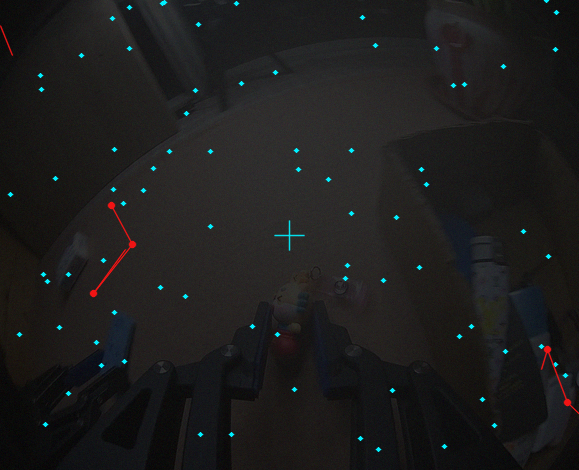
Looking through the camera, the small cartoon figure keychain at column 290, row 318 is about 109 millimetres away.
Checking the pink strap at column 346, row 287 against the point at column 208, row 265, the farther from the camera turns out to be the point at column 208, row 265.
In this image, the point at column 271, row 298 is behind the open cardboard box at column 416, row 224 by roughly 58 millimetres.
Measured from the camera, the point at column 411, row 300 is 116 millimetres away.
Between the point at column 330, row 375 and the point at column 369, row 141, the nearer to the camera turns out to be the point at column 330, row 375.
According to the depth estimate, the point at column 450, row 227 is 106 millimetres from the camera.
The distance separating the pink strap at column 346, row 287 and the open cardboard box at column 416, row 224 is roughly 61 millimetres.
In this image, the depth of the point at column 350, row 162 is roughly 171 millimetres.
